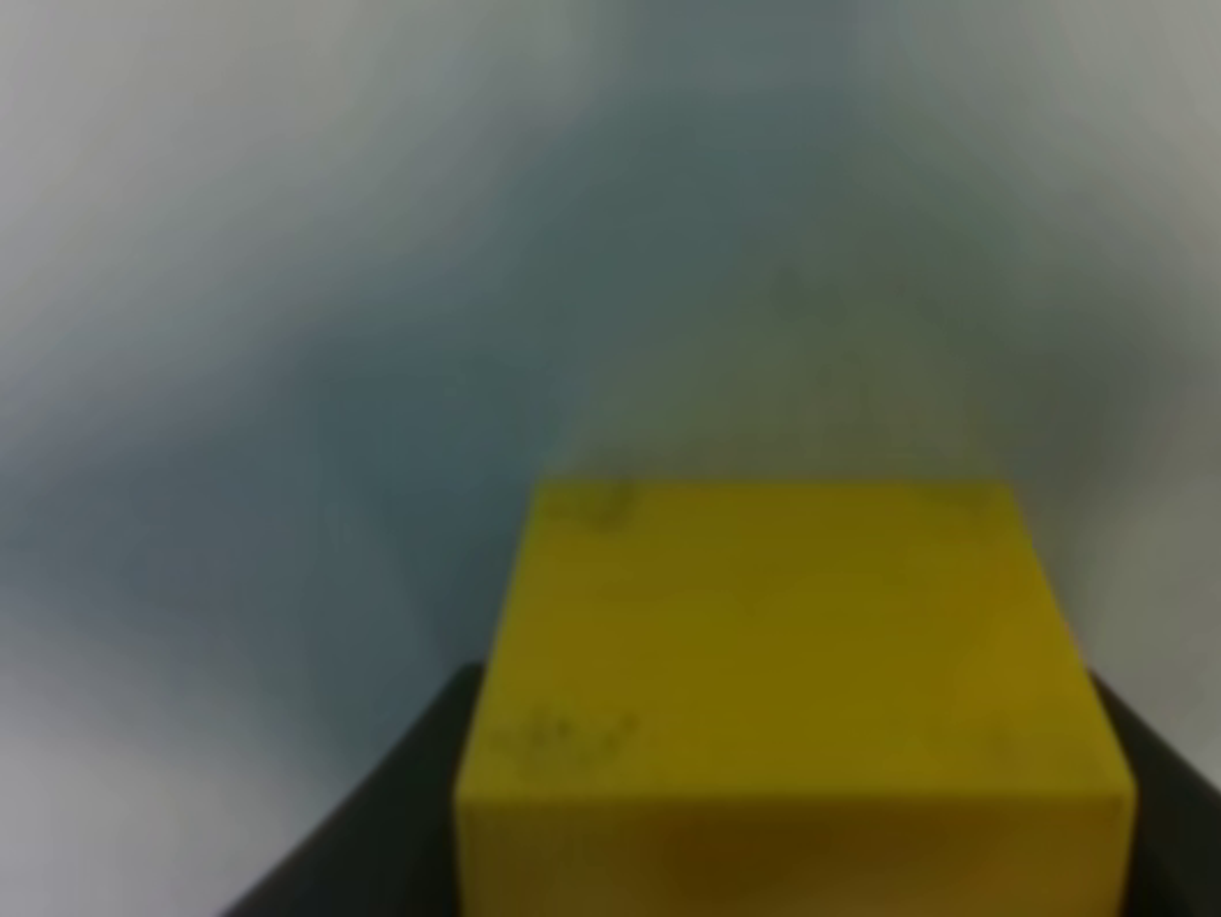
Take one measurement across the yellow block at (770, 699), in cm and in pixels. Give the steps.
True size ≈ 4.3 cm
Edges: (482, 699), (1095, 699)
Size in pixels = 1095 - 482 = 613 px
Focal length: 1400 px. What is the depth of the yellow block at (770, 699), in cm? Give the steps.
Distance from the camera = focal length · true size / size in pixels = 1400 · 4.3 / 613 = 9.8 cm
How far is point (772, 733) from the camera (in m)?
0.096
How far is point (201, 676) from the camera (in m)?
0.134
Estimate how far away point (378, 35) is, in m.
0.111
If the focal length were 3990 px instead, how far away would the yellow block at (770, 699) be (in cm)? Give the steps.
Distance from the camera = focal length · true size / size in pixels = 3990 · 4.3 / 613 = 28.0 cm
